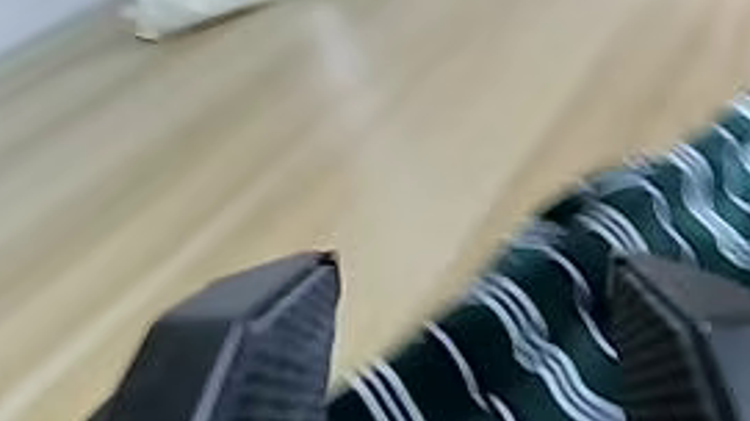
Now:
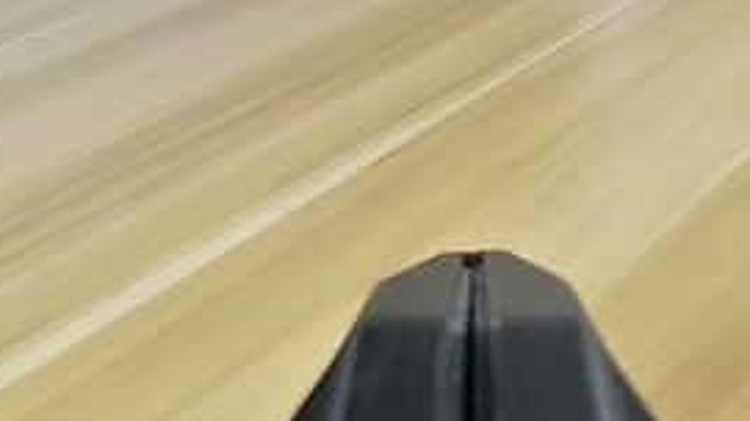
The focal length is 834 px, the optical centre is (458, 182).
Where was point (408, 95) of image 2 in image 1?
[100, 294]
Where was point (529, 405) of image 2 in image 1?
on the gripper
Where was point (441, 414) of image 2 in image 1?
on the gripper
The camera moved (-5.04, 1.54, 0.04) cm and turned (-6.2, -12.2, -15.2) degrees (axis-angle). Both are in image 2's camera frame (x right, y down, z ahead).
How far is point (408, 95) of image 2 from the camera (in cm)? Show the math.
Same point in image 1: (100, 294)
Lens distortion: small
With the camera's turn undone = (100, 294) rotated by (6.2, 12.2, 15.2) degrees = (291, 131)
Parallax in x = 291 − 408 = -117 px
Pixels from centre = 291 − 458 = -167 px
Depth = (focal length × move right − pixels from centre × move ahead) / parallax = (834 × (-5.04) − (-167) × 0.04) / (-117) = (-4203.36 − (-6.68)) / (-117) = -4196.68 / (-117) = 35.9 cm
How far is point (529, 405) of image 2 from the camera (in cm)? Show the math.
Same point in image 1: it moves with the camera, so can't triangulate
Depth ≈ 6.5 cm
